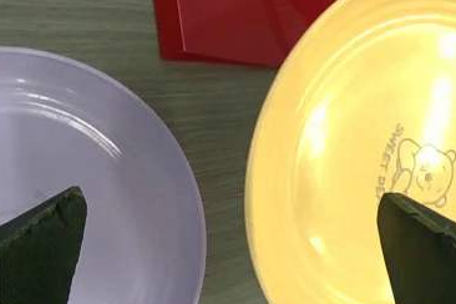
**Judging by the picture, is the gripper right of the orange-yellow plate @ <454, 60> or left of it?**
Left

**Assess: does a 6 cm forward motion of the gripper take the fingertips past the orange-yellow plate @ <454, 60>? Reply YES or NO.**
NO

